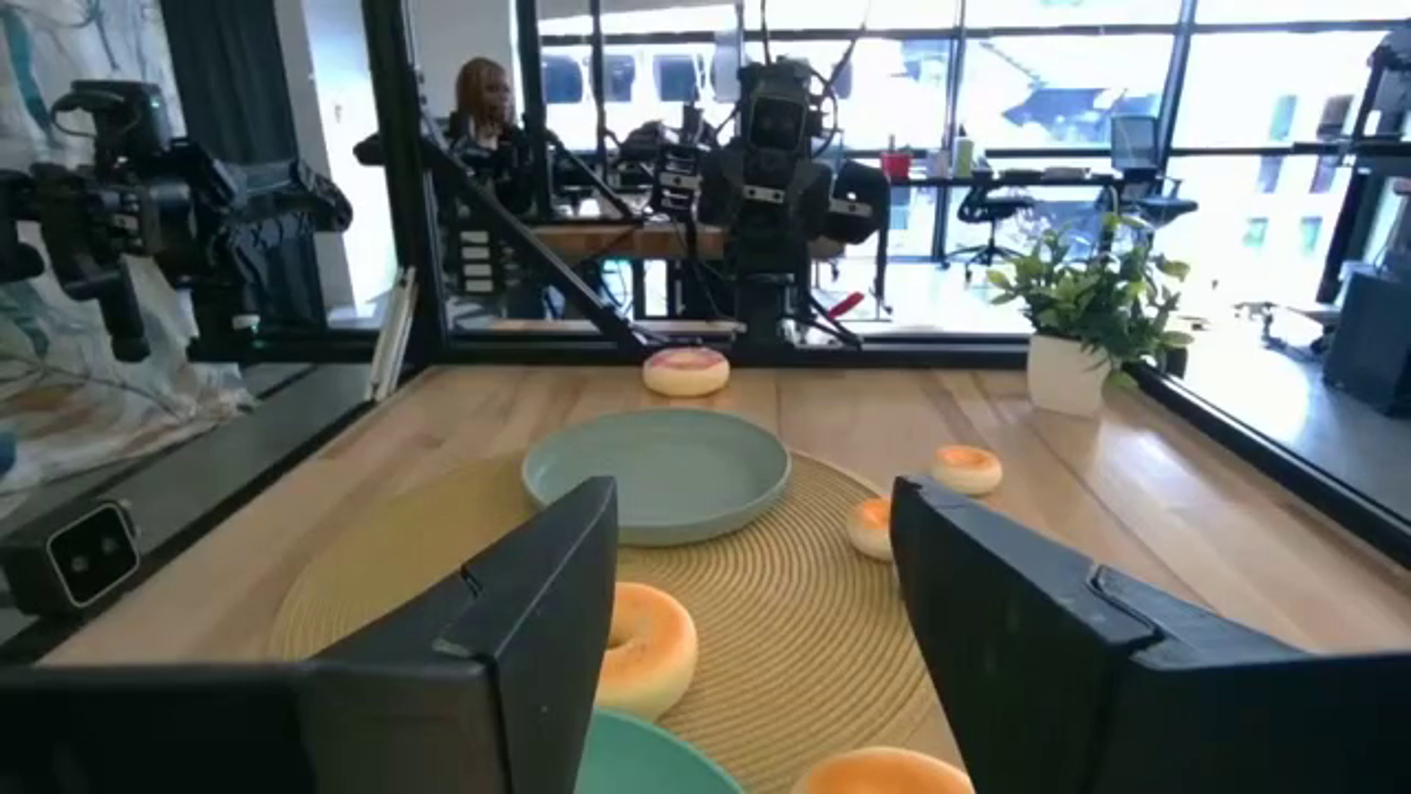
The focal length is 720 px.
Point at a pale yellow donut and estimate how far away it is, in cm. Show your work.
Pixel: (966, 470)
Edges: (935, 462), (999, 478)
Apparent size = sqrt((999 - 935)^2 + (478 - 462)^2) = 66 px
Physical size ≈ 4.3 cm
Depth = focal length * physical size / apparent size = 720 * 4.3 / 66 = 46.9 cm
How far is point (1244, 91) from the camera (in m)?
3.826
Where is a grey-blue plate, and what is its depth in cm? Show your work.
Pixel: (697, 466)
Edges: (523, 477), (785, 477)
Apparent size = 785 - 523 = 262 px
Physical size ≈ 17.8 cm
Depth = focal length * physical size / apparent size = 720 * 17.8 / 262 = 48.9 cm
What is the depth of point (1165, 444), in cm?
57.1
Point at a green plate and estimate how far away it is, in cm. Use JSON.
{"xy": [640, 762], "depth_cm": 26.8}
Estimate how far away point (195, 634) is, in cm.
36.0
